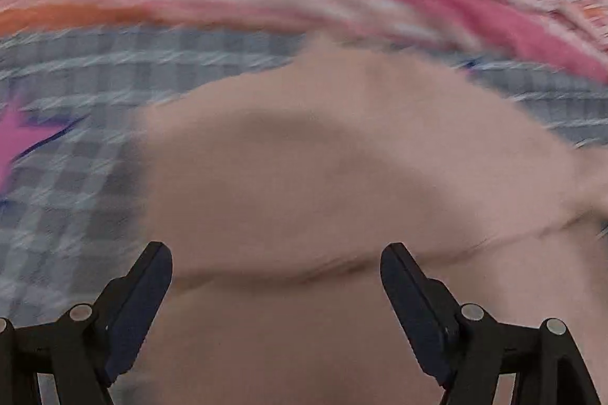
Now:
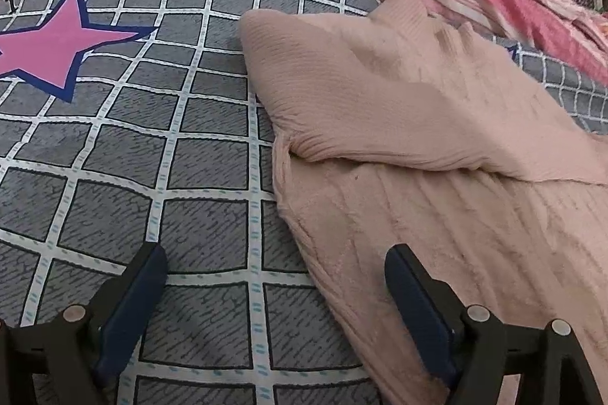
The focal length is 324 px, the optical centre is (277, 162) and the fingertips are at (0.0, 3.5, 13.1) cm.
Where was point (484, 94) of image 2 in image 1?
[429, 132]
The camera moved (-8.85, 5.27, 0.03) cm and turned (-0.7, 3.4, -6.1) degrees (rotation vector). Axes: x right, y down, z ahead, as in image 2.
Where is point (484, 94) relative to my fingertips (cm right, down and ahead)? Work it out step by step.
In image 1: (429, 132)
Lens distortion: too large to triangulate
Estimated depth ≈ 25.6 cm
Right of the camera ≈ 19.7 cm
Down from the camera ≈ -6.5 cm
Offset = (right, down, depth) - fingertips = (19.7, -6.5, 25.6) - (0.0, 3.5, 13.1) = (19.7, -10.0, 12.5) cm
Between the fingers? no
